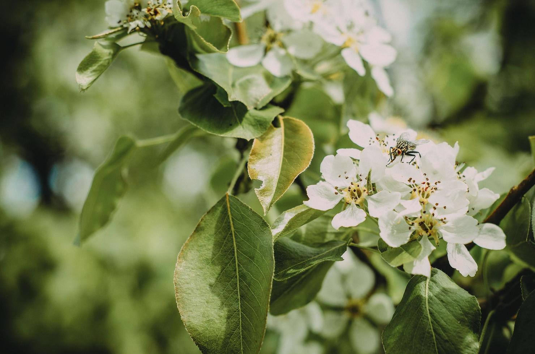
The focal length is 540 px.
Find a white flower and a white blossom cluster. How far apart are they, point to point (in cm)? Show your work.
White flower: at (349, 190), depth ≈ 15.4 cm
White blossom cluster: at (408, 195), depth ≈ 15.6 cm
Difference across the image ≈ 1.7 cm
Depth difference = 15.6 - 15.4 = 0.2 cm
Distance = √(difference across the image² + depth difference²) = √(1.7² + 0.2²) = 1.7 cm
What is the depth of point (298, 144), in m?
0.161
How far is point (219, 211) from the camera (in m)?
0.159
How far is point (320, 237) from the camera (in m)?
0.167
